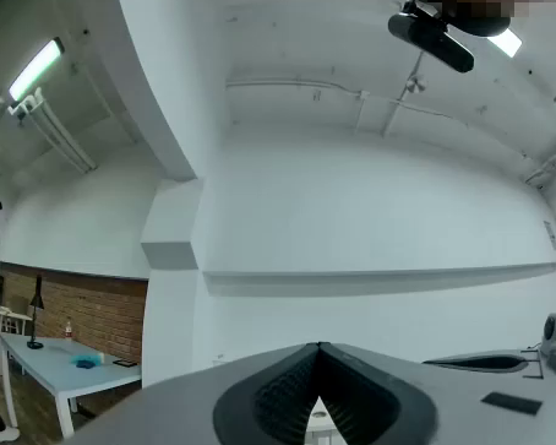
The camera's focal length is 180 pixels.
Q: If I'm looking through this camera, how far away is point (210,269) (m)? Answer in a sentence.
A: In camera coordinates, point (210,269) has a depth of 1.190 metres.
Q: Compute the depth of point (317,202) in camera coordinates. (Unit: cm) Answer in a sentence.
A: The depth of point (317,202) is 137.8 centimetres.
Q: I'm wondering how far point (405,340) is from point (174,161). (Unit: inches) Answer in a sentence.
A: The actual distance between point (174,161) and point (405,340) is close to 80.4 inches.
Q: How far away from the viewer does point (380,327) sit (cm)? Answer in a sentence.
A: Point (380,327) lies at roughly 101.5 centimetres from the camera.
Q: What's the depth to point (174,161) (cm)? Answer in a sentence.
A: In this image, the depth of point (174,161) is roughly 121.8 centimetres.
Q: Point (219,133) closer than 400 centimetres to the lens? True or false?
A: true
